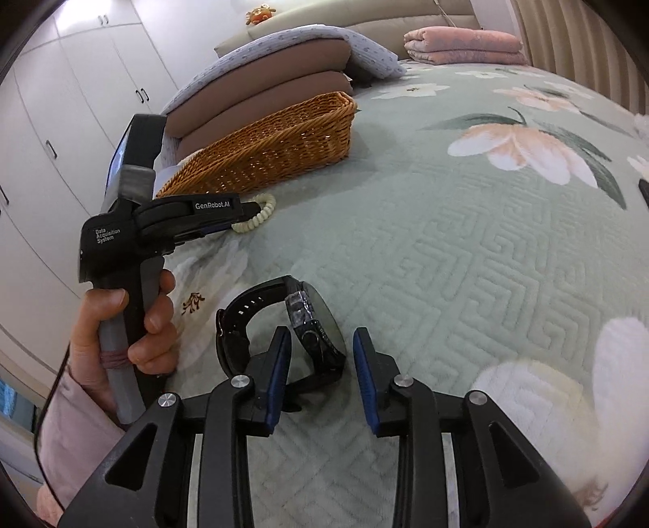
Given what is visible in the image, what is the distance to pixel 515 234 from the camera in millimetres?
128

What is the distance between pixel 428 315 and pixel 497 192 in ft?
0.408

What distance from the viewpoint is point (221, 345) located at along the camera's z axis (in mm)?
119

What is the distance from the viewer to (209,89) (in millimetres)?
545

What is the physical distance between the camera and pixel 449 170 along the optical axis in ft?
0.634

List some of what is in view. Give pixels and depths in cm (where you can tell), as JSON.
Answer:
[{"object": "hair tie", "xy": [262, 216]}, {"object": "black watch", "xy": [312, 337], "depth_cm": 10.7}]

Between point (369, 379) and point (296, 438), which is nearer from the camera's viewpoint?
point (369, 379)

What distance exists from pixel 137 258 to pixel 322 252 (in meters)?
0.127

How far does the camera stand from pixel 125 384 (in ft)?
0.372

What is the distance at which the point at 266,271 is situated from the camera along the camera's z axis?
0.191 metres

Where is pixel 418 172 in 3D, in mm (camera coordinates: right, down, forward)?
(88, -91, 207)

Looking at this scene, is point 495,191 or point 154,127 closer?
point 154,127

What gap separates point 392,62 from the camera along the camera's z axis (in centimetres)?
53.8

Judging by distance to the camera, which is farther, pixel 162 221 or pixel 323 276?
pixel 323 276

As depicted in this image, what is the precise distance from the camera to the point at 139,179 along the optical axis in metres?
0.120

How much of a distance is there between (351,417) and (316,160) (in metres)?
0.256

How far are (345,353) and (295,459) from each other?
6.2 centimetres

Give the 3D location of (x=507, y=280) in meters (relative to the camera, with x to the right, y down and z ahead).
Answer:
(0.104, 0.005, 0.113)
